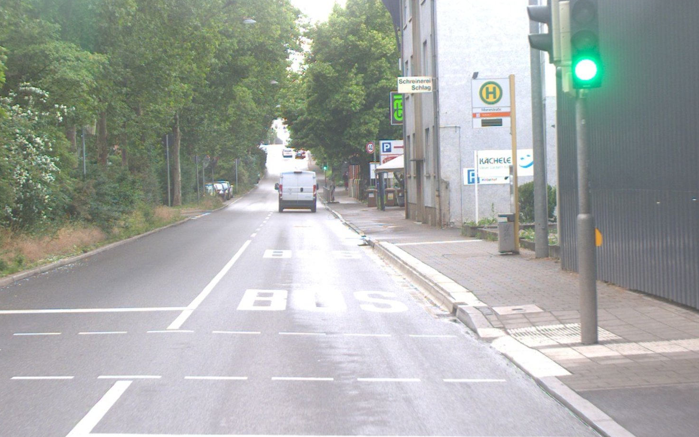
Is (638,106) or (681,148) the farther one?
(638,106)

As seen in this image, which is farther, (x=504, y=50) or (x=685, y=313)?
(x=504, y=50)

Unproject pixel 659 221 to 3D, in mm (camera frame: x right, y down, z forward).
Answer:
(3713, 34, 19670)

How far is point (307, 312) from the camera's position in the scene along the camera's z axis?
20.1 m

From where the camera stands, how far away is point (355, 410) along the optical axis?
1149cm

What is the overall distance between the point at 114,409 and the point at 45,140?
72.7 feet

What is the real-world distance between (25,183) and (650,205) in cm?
1331

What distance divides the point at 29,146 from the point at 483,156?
822 inches

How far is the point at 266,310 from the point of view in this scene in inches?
806

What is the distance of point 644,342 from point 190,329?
4880 mm

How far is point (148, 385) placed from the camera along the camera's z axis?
502 inches

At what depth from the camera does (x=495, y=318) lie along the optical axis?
18189 millimetres

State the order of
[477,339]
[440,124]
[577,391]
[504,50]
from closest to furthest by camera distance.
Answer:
[577,391], [477,339], [504,50], [440,124]

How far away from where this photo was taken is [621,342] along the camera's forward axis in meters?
15.6

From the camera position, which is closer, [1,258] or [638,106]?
[638,106]

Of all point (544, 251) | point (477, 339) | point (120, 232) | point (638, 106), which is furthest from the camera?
point (120, 232)

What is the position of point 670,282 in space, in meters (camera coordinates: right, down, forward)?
(3.73, 0.74, 19.10)

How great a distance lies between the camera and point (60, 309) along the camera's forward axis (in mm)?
20599

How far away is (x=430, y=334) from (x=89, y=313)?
178 inches

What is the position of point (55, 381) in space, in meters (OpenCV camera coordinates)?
(-2.35, 1.29, 13.04)

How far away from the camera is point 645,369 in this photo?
43.5ft

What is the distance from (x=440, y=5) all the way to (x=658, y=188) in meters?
35.2

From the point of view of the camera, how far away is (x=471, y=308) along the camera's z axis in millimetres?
19868
